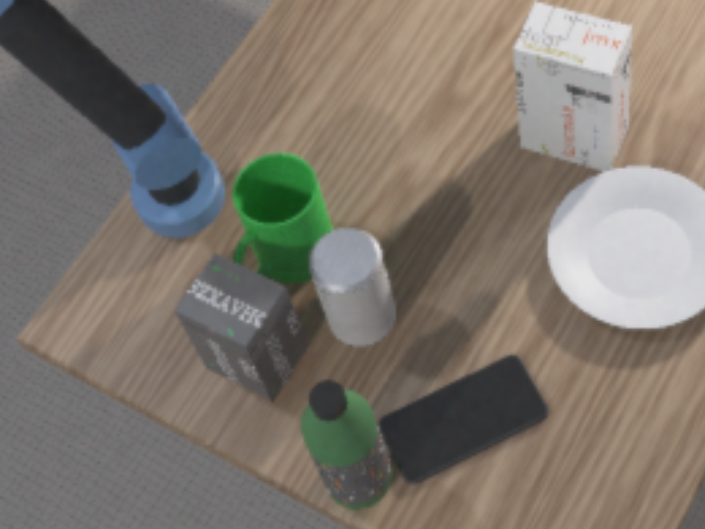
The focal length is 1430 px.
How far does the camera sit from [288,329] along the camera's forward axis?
132.0cm

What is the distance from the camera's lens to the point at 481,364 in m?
1.348

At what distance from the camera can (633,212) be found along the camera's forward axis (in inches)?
54.90

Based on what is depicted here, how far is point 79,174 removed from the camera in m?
2.472

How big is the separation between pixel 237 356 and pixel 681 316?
1.347ft

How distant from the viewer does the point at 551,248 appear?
137.2 cm

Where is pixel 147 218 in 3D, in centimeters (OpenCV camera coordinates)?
(-20.5, -4.7, 143.8)

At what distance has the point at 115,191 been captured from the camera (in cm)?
244.6

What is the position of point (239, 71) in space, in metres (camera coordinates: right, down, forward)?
(-0.123, -0.209, 1.548)

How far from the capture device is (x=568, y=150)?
1.419 meters

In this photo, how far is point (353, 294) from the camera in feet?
4.184

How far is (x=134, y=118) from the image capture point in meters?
1.299

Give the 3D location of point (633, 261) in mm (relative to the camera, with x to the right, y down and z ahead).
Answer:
(270, -2, 1370)
